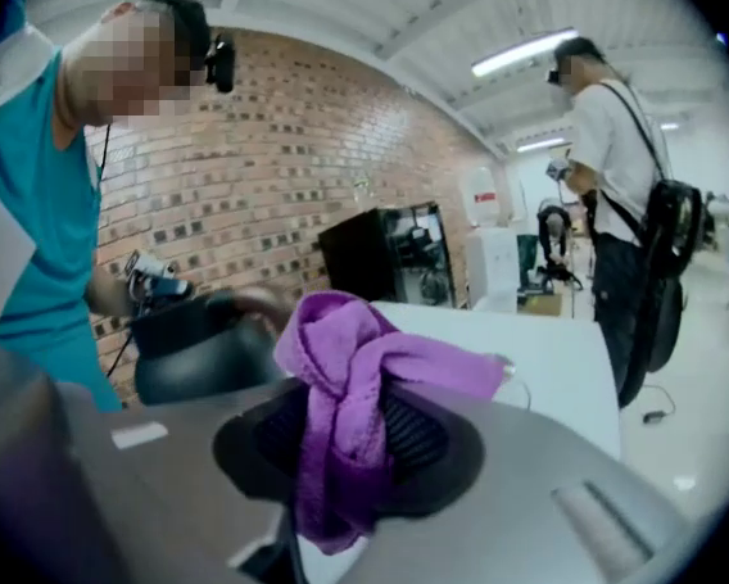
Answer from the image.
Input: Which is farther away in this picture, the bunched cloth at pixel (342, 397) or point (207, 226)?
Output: point (207, 226)
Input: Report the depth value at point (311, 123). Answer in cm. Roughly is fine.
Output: ~78 centimetres
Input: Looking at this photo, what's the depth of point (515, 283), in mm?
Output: ~1232 millimetres
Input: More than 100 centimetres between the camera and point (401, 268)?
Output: no
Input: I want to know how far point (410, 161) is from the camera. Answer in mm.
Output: ~1316 millimetres
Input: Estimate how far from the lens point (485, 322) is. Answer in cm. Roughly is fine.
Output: ~37 centimetres
